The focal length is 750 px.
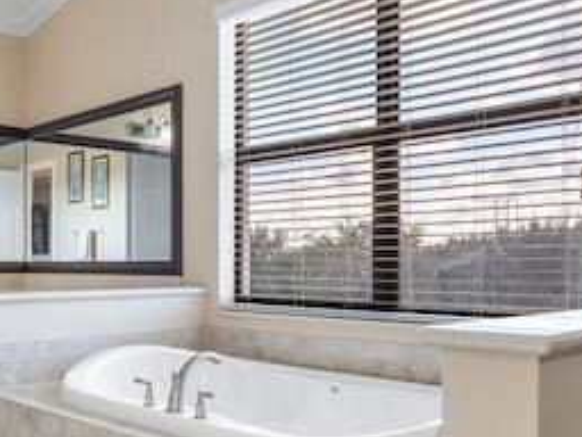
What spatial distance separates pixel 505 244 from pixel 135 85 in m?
2.29

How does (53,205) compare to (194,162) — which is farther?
(53,205)

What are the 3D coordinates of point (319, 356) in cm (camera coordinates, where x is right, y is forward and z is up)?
(11, 317, -59)

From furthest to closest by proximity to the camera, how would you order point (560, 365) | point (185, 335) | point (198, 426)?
point (185, 335) → point (198, 426) → point (560, 365)

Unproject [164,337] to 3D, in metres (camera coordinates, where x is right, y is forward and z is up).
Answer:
(-0.61, 3.48, -0.57)

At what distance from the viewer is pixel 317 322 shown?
3.17m

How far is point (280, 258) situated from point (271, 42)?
988 millimetres

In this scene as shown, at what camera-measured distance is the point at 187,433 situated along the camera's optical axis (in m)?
2.09

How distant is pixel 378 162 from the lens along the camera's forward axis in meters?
3.09

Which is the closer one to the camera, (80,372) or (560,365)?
(560,365)

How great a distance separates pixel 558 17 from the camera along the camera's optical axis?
2.63 meters

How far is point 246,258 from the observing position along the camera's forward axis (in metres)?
3.59

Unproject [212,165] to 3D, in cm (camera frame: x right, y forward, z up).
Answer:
(-39, 364, 25)

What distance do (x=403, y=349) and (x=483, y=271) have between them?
0.43 meters

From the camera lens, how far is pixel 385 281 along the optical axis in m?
3.05

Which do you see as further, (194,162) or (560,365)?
(194,162)

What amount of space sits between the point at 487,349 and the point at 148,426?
1220mm

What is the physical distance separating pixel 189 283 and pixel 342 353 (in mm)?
992

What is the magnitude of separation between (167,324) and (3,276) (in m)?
1.83

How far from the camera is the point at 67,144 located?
4582 mm

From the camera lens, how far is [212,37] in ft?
12.1

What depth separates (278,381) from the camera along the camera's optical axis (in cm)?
303

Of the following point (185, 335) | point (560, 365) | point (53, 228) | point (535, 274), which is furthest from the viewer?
point (53, 228)
